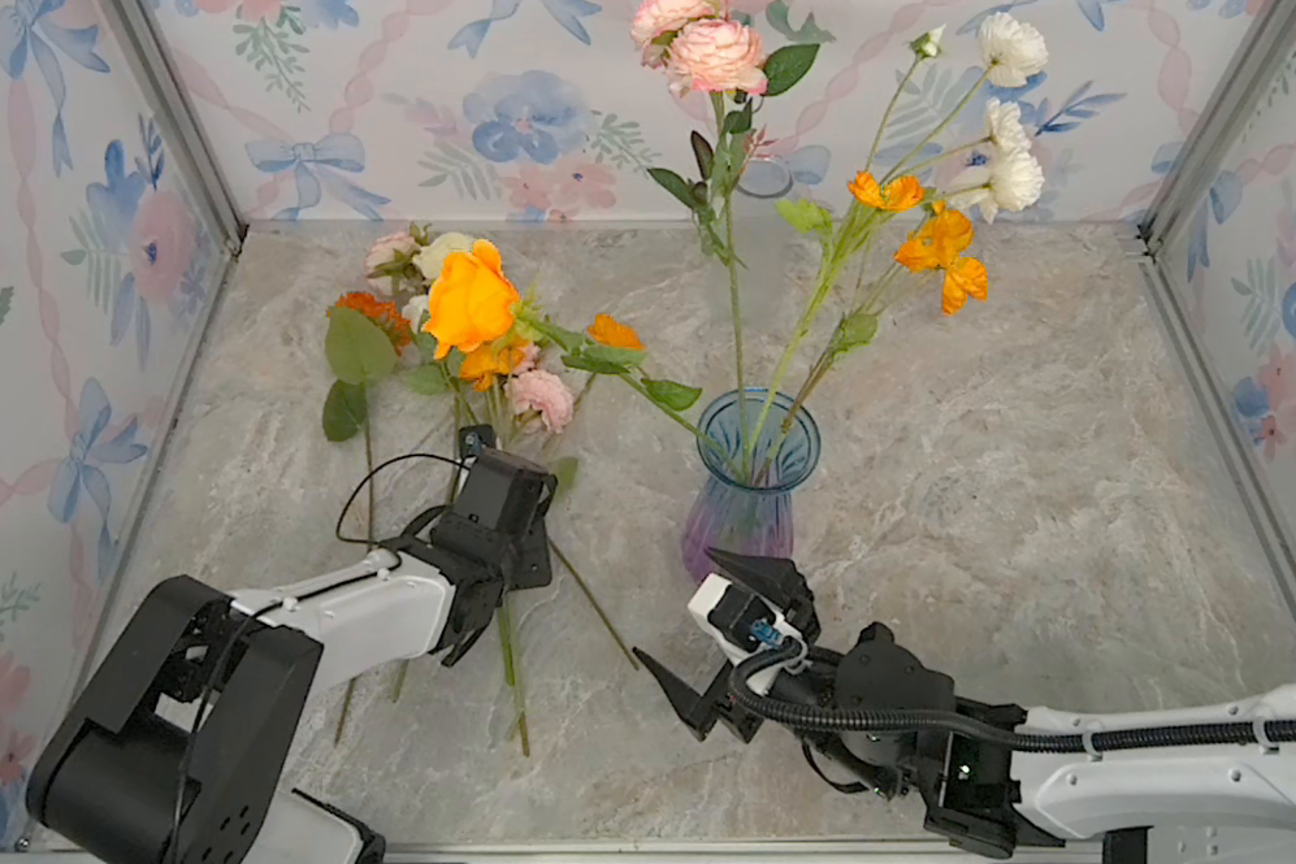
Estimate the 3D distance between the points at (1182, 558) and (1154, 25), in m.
0.563
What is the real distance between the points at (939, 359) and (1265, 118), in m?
0.446
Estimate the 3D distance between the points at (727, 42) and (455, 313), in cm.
26.7
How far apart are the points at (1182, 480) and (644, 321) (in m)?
0.599
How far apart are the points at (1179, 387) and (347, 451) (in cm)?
91.6
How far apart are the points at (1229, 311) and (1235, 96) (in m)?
0.243
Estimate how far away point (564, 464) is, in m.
1.016
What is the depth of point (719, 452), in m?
0.801
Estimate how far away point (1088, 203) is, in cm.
125.1
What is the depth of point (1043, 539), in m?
0.968
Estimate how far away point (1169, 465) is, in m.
1.022
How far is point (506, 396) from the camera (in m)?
1.033
